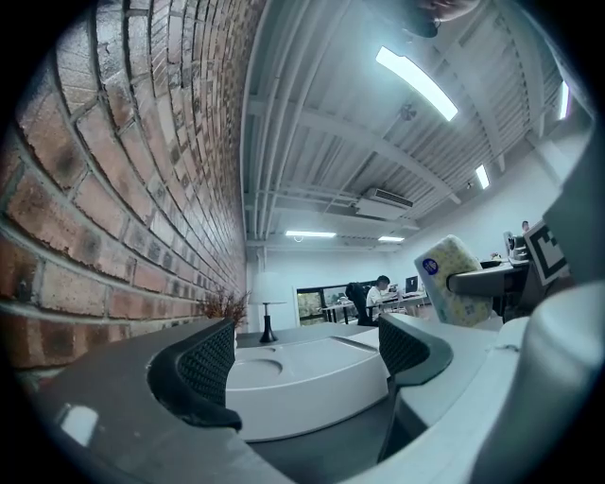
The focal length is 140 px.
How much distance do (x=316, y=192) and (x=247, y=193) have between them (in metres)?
1.35

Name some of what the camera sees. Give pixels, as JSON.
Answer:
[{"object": "box", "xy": [311, 384]}]

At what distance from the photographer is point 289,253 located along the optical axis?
4314mm

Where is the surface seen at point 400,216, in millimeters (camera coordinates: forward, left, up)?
(3855, -2884, 785)

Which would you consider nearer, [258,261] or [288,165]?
[288,165]

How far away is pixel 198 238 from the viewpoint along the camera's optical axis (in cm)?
52.4

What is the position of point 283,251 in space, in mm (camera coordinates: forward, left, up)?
(4272, 693, -286)

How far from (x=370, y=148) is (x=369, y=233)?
3.11m

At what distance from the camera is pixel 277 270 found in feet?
13.25

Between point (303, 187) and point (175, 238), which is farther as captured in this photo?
point (303, 187)

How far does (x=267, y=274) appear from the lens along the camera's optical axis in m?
0.76

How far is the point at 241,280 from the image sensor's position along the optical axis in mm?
2312

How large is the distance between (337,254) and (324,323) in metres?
3.80

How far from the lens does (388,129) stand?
1523mm

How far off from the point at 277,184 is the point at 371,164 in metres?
1.73

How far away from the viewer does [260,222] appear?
2879 mm

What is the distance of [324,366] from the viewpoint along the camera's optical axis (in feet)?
0.57

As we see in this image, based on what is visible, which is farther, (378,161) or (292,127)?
(378,161)
